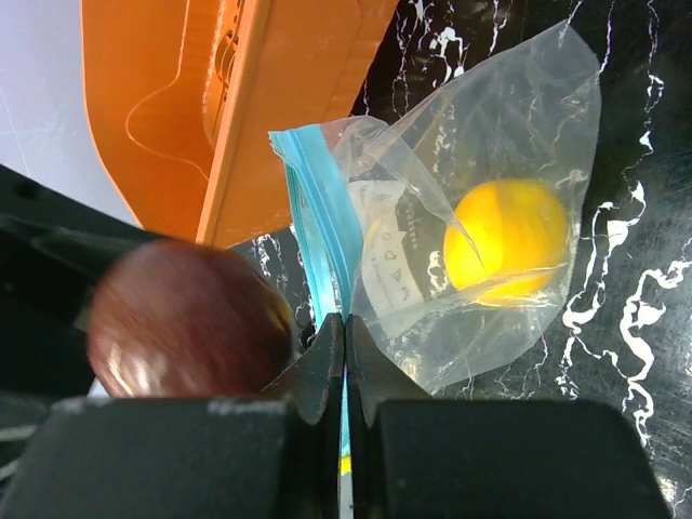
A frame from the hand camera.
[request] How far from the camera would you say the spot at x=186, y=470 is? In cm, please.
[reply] About 3.0 cm.
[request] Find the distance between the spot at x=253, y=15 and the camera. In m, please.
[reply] It's about 0.245 m away.
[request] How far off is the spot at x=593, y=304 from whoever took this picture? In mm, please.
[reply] 319 mm, roughly.
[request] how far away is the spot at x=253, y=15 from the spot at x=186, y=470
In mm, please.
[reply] 271 mm or so.
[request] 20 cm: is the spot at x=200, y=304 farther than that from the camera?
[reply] no
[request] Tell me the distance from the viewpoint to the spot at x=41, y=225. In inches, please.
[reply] Its depth is about 5.7 in.
